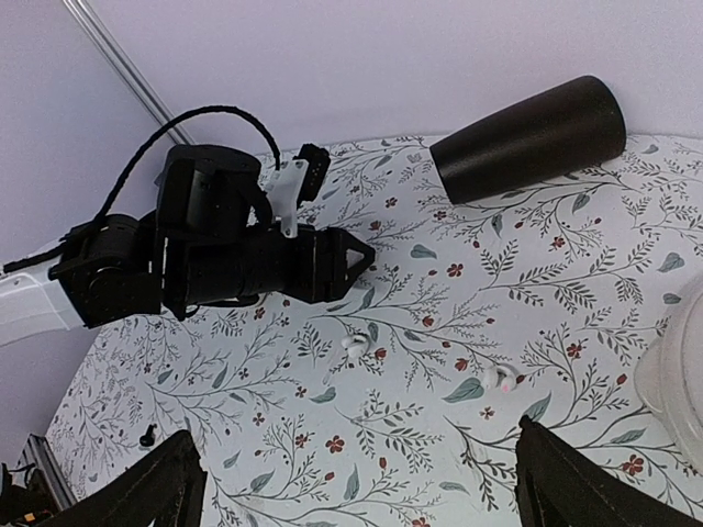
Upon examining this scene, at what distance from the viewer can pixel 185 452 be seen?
3.40 inches

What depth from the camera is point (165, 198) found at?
0.756 ft

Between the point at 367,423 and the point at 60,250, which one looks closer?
the point at 60,250

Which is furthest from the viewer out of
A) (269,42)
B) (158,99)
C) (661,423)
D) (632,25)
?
(158,99)

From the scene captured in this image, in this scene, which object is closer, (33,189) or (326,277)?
(326,277)

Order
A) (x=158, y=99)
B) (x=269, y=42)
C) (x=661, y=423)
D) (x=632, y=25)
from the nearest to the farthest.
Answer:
(x=661, y=423) < (x=632, y=25) < (x=269, y=42) < (x=158, y=99)

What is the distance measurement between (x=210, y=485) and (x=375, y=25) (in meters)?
0.565

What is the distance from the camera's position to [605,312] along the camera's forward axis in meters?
0.265

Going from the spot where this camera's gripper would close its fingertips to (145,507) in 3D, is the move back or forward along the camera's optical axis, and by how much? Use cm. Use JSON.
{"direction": "back", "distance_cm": 3.0}

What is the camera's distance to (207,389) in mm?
401

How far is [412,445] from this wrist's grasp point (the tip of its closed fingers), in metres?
0.209

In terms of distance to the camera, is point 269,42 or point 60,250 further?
point 269,42

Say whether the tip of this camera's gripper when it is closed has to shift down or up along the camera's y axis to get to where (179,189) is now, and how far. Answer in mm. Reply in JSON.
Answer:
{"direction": "up", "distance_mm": 101}

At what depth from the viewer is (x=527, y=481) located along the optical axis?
0.277ft

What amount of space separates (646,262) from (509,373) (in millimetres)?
168

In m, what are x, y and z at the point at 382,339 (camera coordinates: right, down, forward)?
(0.028, 0.074, 0.349)

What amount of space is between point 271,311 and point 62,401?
0.507m

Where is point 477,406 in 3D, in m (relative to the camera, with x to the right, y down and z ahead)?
(0.099, 0.115, 0.272)

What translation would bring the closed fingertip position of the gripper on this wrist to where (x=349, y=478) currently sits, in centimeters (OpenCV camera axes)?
(-0.4, 12.8, 18.2)

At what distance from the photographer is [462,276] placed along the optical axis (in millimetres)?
353

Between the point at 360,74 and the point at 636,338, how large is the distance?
46.4cm

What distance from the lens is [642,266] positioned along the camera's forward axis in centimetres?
27.0

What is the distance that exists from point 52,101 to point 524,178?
817 millimetres

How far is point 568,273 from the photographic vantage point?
30.3 cm

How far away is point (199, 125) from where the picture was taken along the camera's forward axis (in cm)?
73.0

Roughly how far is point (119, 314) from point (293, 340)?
0.648 ft

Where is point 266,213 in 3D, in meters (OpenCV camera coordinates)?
(-0.071, -0.040, 0.302)
